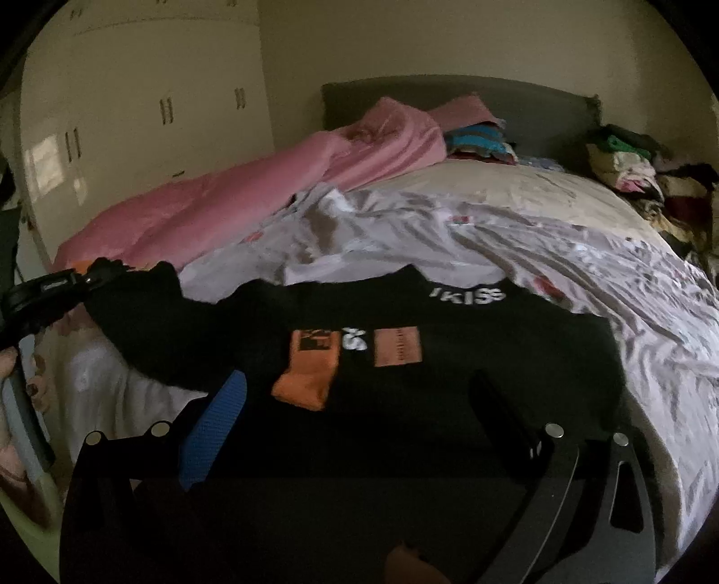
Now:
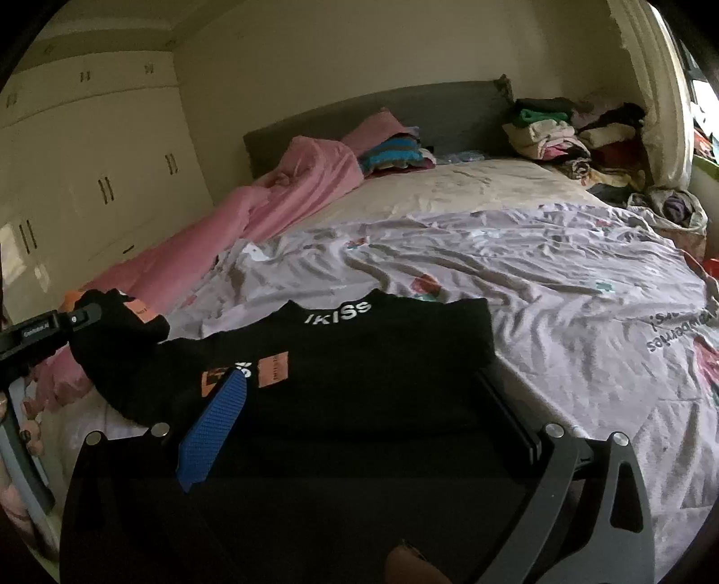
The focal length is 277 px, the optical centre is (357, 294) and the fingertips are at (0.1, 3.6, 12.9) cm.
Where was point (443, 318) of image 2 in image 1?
[577, 329]
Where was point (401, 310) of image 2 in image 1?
[537, 308]
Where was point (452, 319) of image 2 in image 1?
[586, 332]
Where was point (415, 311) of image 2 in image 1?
[548, 313]
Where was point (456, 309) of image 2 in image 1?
[586, 322]
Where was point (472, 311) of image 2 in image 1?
[602, 329]
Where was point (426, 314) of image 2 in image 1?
[559, 320]
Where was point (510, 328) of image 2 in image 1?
[624, 354]
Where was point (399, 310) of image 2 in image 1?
[534, 308]
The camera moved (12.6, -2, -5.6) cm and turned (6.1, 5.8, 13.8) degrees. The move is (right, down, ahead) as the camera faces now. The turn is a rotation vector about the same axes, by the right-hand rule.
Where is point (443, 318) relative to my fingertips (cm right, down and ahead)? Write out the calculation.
Match in image 1: (577, 329)
Lens distortion: too large to triangulate
Estimated depth ≈ 30.8 cm
Right of the camera ≈ 10.0 cm
Down from the camera ≈ 2.8 cm
Offset = (right, down, depth) - fingertips = (10.0, 2.8, 30.8) - (0.1, 3.6, 12.9) = (9.9, -0.8, 17.9) cm
Would the fingertips close on that exact spot? no
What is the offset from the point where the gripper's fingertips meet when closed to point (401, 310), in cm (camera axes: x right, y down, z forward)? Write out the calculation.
Match in image 1: (537, 308)
Lens distortion: too large to triangulate
Estimated depth ≈ 34.5 cm
Right of the camera ≈ 5.6 cm
Down from the camera ≈ 1.9 cm
Offset = (right, down, depth) - fingertips = (5.6, 1.9, 34.5) - (0.1, 3.6, 12.9) = (5.5, -1.7, 21.6) cm
Would the fingertips close on that exact spot? no
